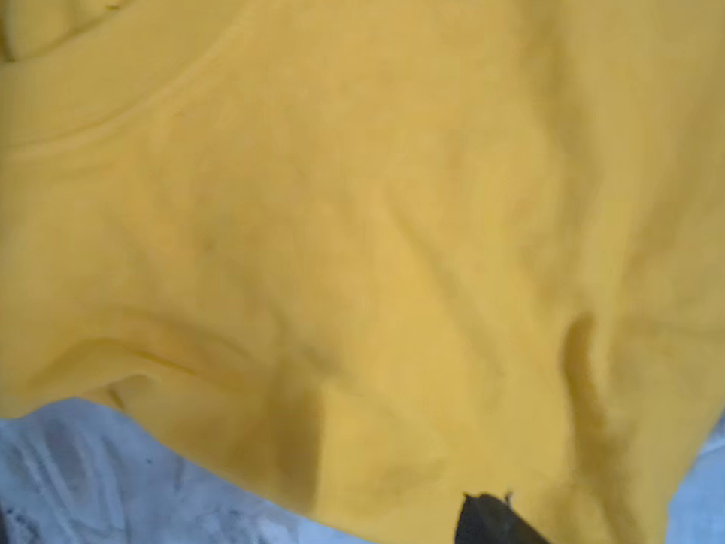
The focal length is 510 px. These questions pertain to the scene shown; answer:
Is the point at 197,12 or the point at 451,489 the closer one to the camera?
the point at 197,12

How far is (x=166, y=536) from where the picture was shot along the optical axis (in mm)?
158

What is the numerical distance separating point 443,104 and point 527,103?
20mm

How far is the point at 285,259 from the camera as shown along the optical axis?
128mm

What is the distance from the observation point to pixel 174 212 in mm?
120

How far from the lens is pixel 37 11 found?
0.340 ft

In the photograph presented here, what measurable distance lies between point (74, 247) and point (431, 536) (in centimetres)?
12.1

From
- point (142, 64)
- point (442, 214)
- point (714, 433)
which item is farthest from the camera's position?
point (714, 433)

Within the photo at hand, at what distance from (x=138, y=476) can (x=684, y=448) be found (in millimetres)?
156

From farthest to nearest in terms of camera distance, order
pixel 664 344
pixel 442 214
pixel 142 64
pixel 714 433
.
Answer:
1. pixel 714 433
2. pixel 664 344
3. pixel 442 214
4. pixel 142 64

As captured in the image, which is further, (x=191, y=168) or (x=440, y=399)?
(x=440, y=399)

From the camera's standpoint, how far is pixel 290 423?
5.40 inches

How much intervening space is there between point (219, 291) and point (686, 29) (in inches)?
5.02

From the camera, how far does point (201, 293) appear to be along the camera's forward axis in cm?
12.5

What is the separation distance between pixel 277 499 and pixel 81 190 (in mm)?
93

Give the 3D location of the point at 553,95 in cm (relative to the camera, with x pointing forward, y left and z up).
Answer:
(13.4, -4.4, 4.0)

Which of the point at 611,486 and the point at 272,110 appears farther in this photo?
the point at 611,486

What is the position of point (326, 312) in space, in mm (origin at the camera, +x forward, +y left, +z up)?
(132, 10, -10)

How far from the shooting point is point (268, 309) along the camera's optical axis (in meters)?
0.129

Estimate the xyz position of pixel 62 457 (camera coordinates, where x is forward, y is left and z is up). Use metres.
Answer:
(0.146, 0.095, -0.056)

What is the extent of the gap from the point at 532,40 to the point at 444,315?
0.066 meters

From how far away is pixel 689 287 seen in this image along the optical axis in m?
0.154

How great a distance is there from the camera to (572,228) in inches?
5.57
